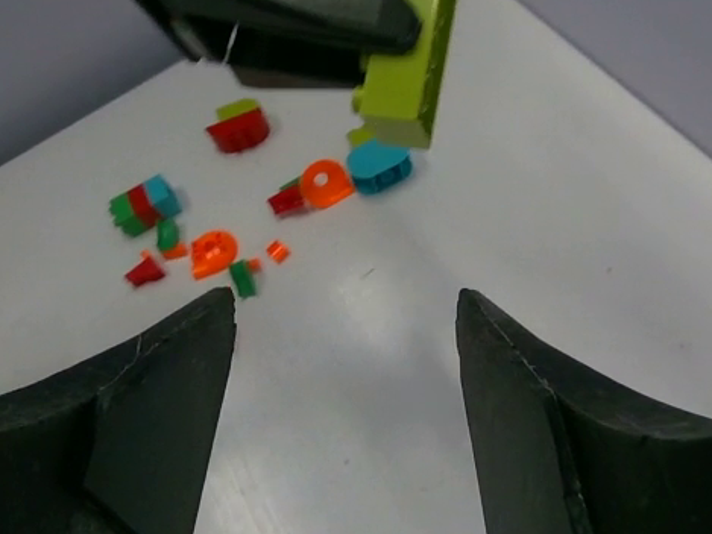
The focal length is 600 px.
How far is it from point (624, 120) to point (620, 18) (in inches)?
3.71

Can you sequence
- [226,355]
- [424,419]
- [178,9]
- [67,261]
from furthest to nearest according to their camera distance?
[67,261] → [424,419] → [178,9] → [226,355]

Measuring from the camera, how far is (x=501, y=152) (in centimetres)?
57.1

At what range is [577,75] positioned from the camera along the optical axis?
59.3 centimetres

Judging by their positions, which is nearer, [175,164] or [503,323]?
[503,323]

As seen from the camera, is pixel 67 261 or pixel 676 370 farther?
pixel 67 261

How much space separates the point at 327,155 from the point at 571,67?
26.8cm

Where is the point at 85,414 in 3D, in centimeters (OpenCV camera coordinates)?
(-3.4, 1.9, 7.6)

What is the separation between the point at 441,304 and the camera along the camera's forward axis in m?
0.519

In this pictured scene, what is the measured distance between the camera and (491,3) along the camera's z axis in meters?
0.653

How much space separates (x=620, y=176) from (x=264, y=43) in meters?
0.416

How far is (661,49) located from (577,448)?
0.547 metres

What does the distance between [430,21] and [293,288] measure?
15.13 inches

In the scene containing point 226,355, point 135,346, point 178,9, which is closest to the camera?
point 135,346

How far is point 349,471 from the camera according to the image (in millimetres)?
476

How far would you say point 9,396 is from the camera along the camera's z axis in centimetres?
8.5

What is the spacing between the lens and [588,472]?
0.063 m

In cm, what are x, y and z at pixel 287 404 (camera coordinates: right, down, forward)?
(-5.7, 11.4, 50.7)

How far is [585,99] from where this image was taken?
579mm

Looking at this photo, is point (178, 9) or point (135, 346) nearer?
point (135, 346)

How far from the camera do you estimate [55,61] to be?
0.665 m

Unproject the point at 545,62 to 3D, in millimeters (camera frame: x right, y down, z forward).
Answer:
(198, -213, 606)

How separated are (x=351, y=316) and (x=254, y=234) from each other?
13.3 cm
